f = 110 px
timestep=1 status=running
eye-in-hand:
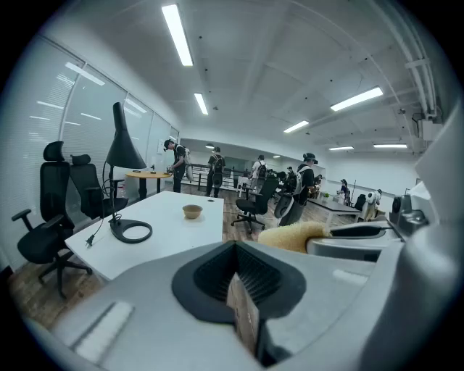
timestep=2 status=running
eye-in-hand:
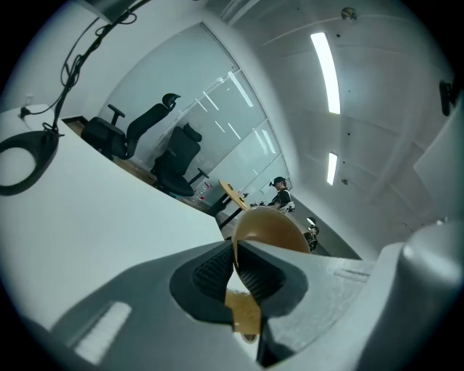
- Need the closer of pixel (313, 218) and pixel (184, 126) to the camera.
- That would be pixel (184, 126).
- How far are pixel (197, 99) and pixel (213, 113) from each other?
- approx 0.35m
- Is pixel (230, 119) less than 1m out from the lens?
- Nope
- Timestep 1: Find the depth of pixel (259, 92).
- The depth is 2.68m.
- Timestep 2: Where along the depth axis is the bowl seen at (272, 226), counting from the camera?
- About 0.14m.
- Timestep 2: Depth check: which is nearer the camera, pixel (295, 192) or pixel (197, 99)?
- Pixel (197, 99), I think.
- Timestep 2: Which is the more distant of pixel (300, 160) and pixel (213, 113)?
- Pixel (300, 160).
